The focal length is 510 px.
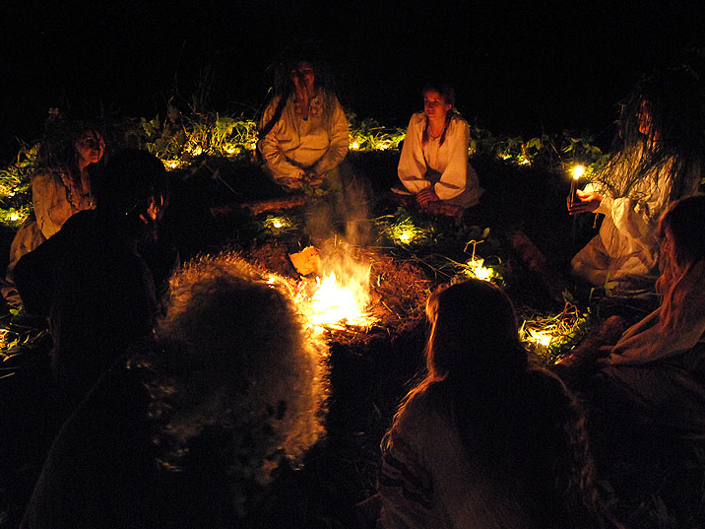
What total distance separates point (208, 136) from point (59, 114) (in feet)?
10.8

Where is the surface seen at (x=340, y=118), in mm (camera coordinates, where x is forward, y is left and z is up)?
(6853, 163, 1948)

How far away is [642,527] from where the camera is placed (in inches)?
112

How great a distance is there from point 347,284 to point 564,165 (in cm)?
411

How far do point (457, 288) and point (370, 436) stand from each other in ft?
5.26

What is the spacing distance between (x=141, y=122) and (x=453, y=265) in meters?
5.17

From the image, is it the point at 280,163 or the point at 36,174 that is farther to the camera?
the point at 280,163

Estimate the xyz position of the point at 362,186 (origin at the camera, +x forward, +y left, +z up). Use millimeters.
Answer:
(6510, -133, 989)

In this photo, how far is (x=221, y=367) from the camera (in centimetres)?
185

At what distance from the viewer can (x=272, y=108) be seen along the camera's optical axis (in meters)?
6.78

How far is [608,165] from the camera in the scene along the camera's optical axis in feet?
16.4

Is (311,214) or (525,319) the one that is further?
(311,214)

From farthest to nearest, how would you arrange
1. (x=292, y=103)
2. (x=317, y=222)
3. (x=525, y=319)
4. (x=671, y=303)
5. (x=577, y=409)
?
1. (x=292, y=103)
2. (x=317, y=222)
3. (x=525, y=319)
4. (x=671, y=303)
5. (x=577, y=409)

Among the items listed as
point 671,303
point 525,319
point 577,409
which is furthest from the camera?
point 525,319

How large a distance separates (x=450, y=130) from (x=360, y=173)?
1.58 meters

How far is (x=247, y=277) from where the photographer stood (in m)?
2.06

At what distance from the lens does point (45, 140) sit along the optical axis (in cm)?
446

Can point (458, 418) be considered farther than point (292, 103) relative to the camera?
No

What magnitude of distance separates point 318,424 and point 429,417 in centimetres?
46

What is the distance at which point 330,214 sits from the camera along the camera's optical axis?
5820 mm

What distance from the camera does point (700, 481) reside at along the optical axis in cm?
305

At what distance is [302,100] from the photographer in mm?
6610

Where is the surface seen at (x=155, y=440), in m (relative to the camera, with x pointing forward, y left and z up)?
(1.71, 0.65, -0.58)
